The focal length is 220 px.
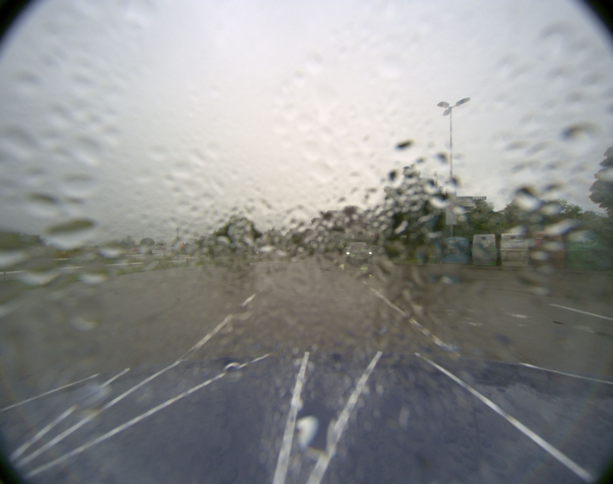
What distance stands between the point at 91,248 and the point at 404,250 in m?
63.9

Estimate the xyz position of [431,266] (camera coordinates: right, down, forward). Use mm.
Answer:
(7415, 1313, 12919)

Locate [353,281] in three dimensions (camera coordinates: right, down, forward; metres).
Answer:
(1.94, 1.58, 9.19)

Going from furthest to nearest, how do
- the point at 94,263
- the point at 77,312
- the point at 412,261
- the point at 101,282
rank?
the point at 94,263 → the point at 412,261 → the point at 101,282 → the point at 77,312

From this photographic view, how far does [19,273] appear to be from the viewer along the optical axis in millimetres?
19994

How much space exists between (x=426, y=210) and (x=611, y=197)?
8496mm

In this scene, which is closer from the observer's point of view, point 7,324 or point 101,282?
point 7,324

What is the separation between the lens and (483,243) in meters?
11.4

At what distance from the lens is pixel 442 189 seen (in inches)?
675

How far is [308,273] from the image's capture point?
12.1 meters

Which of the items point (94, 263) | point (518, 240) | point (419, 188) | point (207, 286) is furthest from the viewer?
point (94, 263)

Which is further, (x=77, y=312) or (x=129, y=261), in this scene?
(x=129, y=261)

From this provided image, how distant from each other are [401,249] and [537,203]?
28062 mm

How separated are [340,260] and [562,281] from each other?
1460 centimetres

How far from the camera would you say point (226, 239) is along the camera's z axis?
2508 centimetres

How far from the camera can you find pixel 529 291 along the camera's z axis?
10306 mm

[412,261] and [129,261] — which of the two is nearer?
[412,261]

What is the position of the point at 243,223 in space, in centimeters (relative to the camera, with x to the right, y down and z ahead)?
(-736, -241, 2465)

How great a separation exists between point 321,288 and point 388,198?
1203 centimetres

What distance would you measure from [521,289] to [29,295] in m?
20.1

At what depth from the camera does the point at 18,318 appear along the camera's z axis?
16.6ft

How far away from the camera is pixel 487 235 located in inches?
466

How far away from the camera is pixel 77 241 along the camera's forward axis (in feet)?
155
